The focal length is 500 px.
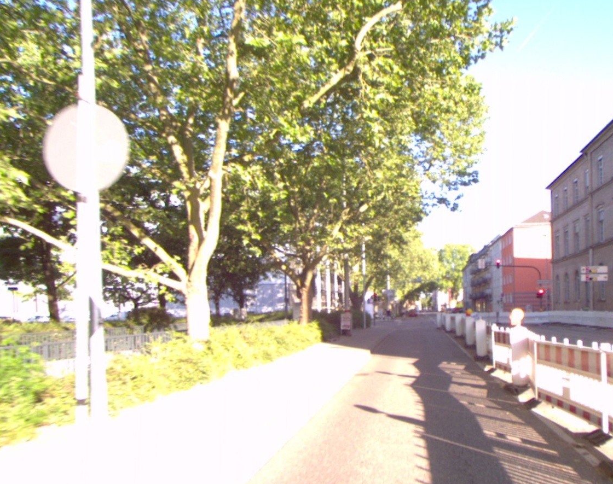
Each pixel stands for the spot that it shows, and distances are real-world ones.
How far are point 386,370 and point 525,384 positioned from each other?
5727 millimetres

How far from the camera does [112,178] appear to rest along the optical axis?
3.57m

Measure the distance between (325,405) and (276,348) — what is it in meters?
6.80

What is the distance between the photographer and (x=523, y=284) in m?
63.9

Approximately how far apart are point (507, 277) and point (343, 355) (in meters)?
60.7

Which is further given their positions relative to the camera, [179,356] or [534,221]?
[534,221]

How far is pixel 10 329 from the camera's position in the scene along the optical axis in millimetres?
17163

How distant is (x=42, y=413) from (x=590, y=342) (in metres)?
20.5

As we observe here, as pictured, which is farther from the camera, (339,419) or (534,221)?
(534,221)

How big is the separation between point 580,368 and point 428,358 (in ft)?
35.1

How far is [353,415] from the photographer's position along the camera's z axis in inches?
310

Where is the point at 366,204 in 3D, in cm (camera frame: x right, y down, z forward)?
(353, -190, 2726)

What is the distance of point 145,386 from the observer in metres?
8.49

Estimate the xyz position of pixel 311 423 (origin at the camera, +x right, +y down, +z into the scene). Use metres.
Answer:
(0.13, 2.87, 7.55)

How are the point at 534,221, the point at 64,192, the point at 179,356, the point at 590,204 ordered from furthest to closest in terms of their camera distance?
the point at 534,221
the point at 590,204
the point at 179,356
the point at 64,192

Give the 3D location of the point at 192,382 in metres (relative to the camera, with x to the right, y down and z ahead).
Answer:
(-2.11, 2.75, 9.71)

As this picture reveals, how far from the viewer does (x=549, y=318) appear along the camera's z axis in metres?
40.3

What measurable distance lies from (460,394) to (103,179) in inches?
313

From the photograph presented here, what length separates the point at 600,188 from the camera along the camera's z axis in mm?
35045

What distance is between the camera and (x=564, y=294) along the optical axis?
4434cm

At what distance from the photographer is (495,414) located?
723 centimetres

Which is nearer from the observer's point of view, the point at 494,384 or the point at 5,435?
the point at 5,435

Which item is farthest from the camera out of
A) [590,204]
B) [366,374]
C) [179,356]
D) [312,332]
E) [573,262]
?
[573,262]
